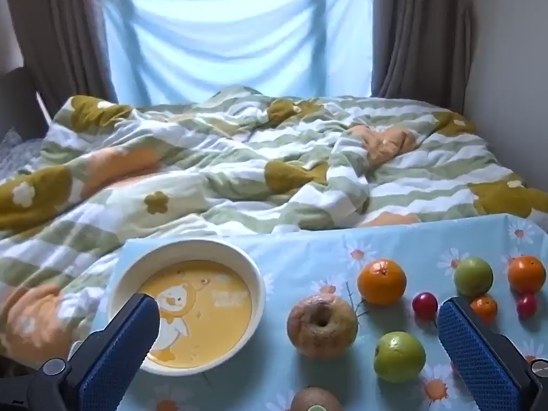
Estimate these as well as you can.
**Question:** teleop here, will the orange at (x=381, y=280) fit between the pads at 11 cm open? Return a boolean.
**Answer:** true

